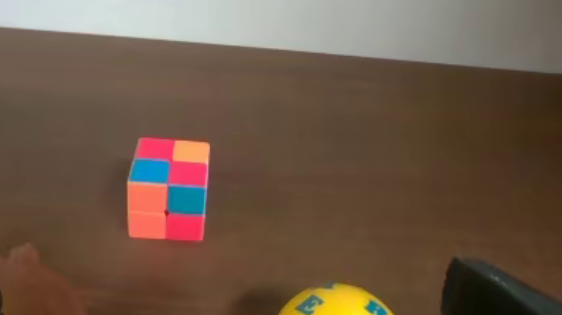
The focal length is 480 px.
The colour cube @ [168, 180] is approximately 2.0 inches in width.
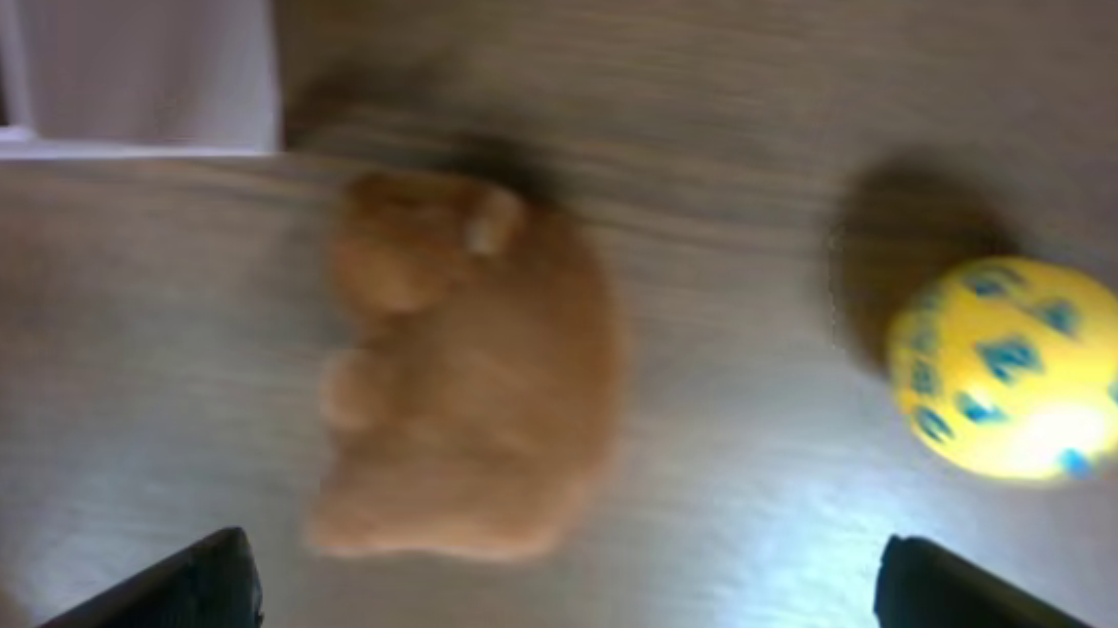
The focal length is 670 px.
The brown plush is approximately 3.2 inches in width.
